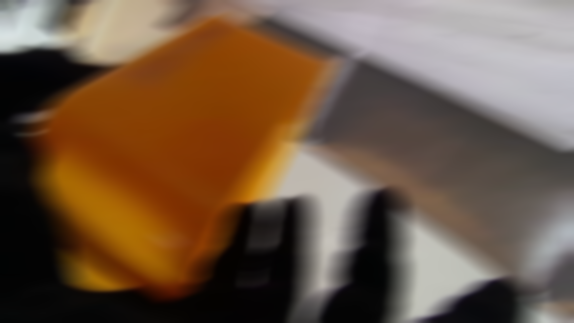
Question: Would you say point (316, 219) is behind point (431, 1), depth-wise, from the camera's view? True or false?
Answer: true

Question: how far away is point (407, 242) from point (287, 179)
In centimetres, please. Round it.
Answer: 22

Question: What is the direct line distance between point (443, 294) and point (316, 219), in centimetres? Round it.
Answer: 22

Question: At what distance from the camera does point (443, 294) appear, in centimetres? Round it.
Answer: 52

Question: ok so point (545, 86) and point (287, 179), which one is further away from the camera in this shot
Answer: point (287, 179)

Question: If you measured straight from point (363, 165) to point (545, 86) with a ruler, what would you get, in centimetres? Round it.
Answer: 31

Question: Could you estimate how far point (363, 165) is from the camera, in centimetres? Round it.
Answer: 57

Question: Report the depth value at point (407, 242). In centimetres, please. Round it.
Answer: 54

